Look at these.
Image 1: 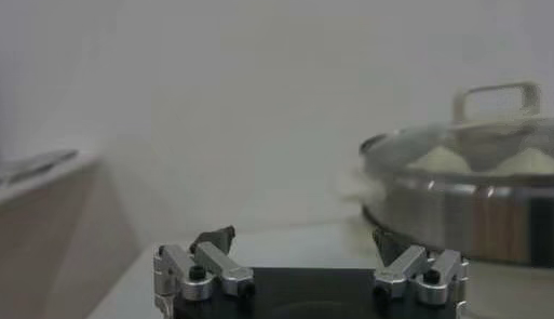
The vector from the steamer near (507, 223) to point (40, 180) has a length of 61.9 centimetres.
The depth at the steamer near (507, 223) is 25.8 centimetres.
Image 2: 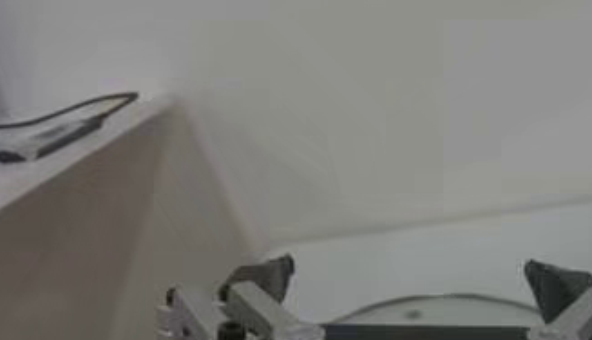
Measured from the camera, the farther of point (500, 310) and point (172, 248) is point (172, 248).
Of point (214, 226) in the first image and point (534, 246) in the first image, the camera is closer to point (534, 246) in the first image.
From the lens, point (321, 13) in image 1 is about 66.8 centimetres away.
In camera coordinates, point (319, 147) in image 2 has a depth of 67.6 centimetres.
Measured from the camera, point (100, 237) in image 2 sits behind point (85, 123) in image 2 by 24.8 centimetres.
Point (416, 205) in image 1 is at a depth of 30.6 centimetres.
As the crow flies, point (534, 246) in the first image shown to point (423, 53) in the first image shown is 51.2 centimetres.
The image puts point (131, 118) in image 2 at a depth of 60.0 centimetres.
